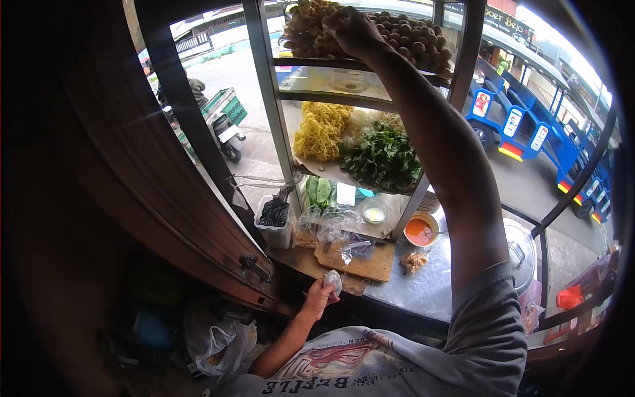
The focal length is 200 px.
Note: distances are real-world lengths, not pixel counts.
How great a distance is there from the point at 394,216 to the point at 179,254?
0.72 m

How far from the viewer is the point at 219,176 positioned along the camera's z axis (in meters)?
0.45

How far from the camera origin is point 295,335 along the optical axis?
421mm

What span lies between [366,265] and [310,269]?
7.74 inches

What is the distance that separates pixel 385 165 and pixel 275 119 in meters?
0.29

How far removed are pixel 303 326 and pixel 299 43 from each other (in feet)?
2.25

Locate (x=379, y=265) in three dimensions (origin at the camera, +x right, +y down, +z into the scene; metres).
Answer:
(0.222, 0.250, 0.653)

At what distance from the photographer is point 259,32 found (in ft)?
0.89

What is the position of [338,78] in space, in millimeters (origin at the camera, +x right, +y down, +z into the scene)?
(53, -269, 421)

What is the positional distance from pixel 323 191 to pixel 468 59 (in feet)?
2.13

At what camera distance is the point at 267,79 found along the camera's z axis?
14.05 inches

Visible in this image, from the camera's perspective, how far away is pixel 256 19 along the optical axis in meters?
0.25

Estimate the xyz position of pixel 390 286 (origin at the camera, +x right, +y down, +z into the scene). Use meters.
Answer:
(0.260, 0.325, 0.622)

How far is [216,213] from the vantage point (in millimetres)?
393

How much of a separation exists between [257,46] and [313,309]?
1.964ft

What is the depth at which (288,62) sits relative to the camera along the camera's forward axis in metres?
0.35

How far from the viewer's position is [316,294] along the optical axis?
1.592 feet

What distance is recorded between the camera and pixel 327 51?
14.16 inches
